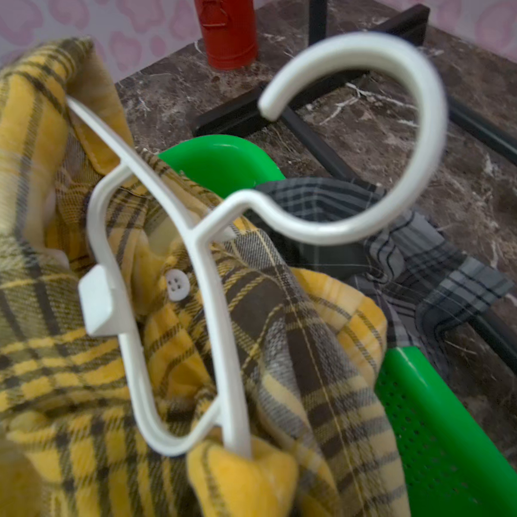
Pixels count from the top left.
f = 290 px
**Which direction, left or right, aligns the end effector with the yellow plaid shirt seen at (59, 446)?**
Left

